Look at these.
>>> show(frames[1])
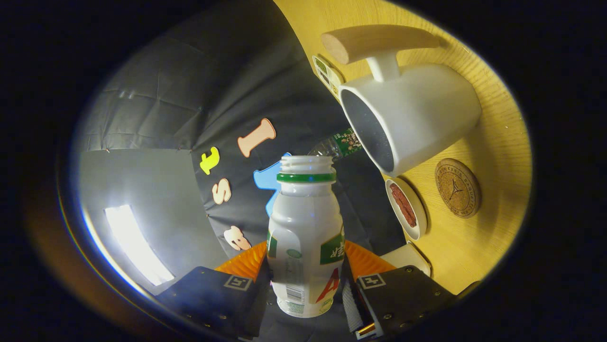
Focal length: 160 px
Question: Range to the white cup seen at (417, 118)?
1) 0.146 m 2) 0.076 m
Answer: 2

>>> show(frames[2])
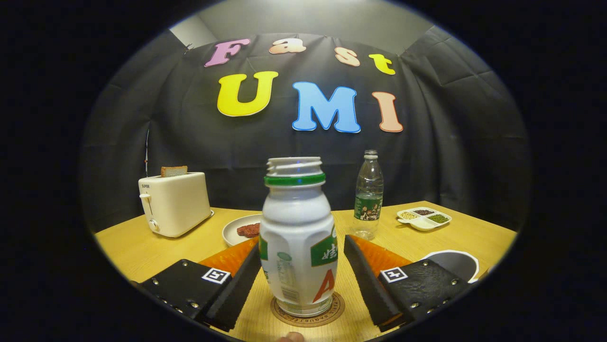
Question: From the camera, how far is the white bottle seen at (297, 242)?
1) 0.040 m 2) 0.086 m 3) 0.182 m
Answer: 2

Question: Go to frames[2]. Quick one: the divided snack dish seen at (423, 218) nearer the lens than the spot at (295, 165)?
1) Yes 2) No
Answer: 2

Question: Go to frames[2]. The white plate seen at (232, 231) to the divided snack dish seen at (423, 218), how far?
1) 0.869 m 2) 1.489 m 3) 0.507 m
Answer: 3

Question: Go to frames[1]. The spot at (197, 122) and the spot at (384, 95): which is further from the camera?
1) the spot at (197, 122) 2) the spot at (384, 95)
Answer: 1

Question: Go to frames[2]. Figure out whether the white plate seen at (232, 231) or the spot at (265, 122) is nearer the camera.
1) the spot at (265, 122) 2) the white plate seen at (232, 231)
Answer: 2

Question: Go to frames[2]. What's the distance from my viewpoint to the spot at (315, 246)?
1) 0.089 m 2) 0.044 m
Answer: 1

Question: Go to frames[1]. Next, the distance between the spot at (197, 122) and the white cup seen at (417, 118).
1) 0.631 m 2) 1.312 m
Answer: 2

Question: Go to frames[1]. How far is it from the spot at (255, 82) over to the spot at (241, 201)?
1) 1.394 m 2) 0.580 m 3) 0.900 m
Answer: 3

